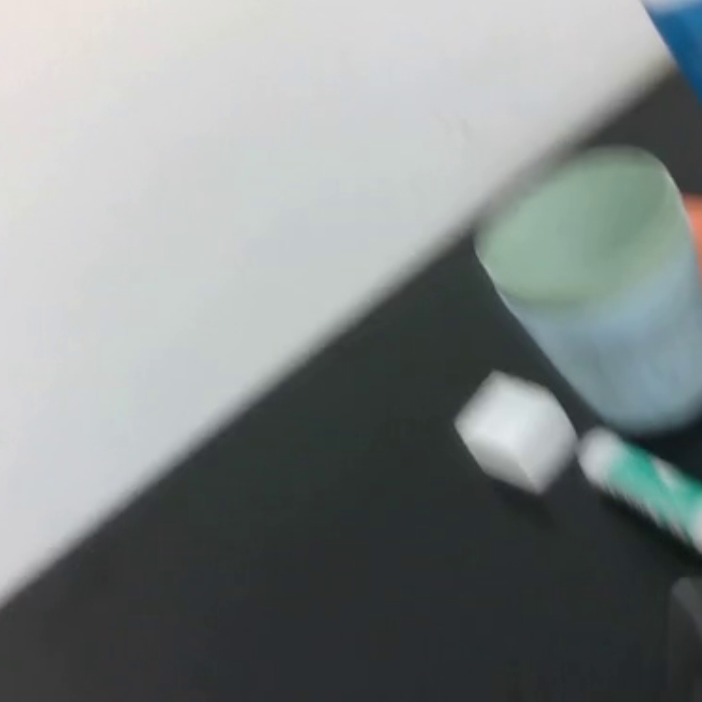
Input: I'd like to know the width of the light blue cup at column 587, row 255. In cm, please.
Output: 7.0 cm
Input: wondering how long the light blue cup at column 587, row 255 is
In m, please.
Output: 0.121 m
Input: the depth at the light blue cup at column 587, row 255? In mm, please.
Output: 489 mm
